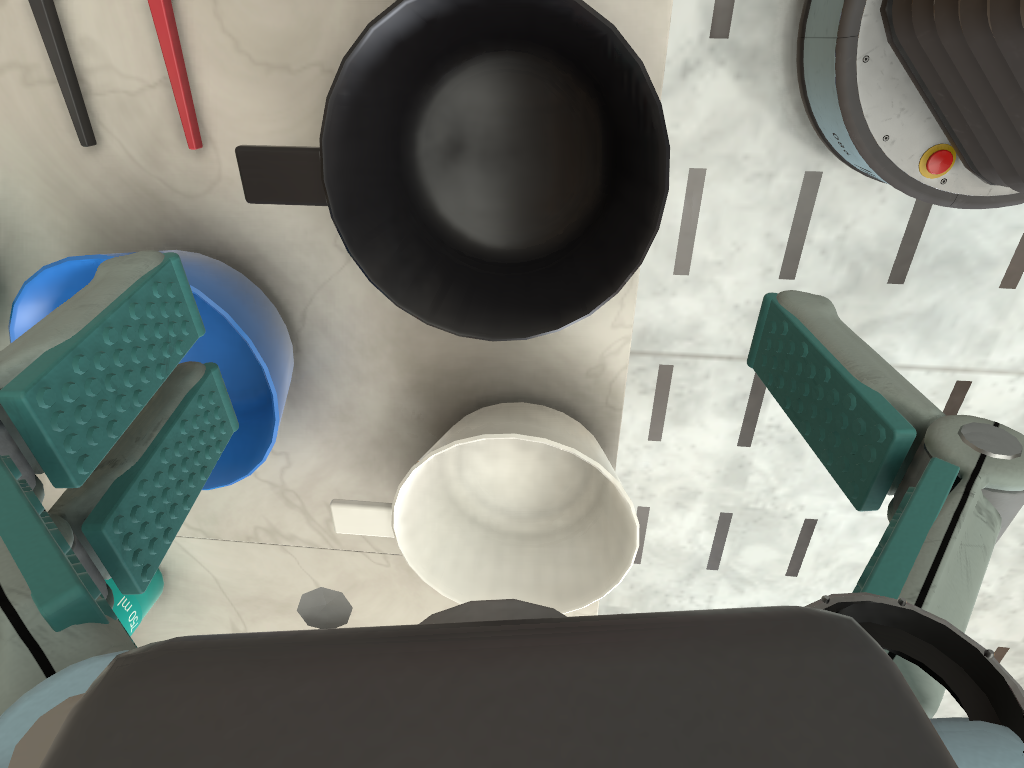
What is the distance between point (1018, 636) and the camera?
163.8 centimetres

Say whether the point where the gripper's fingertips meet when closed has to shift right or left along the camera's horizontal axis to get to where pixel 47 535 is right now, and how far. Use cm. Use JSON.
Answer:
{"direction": "left", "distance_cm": 4.1}

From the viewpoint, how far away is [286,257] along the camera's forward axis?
31.3 centimetres

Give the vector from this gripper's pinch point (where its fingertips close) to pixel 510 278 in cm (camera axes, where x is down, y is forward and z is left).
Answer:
(-4.0, 15.0, -0.5)

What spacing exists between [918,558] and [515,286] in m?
0.222

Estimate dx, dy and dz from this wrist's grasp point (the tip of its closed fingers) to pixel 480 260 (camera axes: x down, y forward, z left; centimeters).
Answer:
(-5.0, 15.8, 1.0)

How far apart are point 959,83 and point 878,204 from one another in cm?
42.4

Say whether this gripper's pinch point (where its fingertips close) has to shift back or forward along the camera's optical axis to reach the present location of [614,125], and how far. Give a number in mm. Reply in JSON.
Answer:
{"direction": "forward", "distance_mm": 119}

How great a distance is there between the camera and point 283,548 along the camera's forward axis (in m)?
0.428

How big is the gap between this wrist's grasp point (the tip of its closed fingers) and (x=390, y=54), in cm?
14.8

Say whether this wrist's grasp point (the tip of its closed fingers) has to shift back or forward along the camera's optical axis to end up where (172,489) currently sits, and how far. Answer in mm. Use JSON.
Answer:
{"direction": "back", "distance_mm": 19}

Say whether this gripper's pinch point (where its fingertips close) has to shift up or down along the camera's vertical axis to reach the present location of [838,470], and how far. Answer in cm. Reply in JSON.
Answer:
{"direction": "down", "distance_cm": 2.6}

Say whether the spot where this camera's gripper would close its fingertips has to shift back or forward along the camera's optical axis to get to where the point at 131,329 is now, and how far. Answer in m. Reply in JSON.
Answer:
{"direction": "back", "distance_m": 0.032}

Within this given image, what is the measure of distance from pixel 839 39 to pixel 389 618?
900 mm

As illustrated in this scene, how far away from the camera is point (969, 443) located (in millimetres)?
86

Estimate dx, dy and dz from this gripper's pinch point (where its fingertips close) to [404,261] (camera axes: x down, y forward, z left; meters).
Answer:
(-0.044, 0.131, 0.042)

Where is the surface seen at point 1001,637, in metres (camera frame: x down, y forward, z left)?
(0.705, 1.646, -1.362)

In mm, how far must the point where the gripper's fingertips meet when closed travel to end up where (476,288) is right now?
148

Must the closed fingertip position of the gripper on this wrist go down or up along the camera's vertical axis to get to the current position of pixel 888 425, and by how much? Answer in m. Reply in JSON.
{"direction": "down", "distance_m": 0.017}

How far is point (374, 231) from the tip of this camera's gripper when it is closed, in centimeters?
14.4
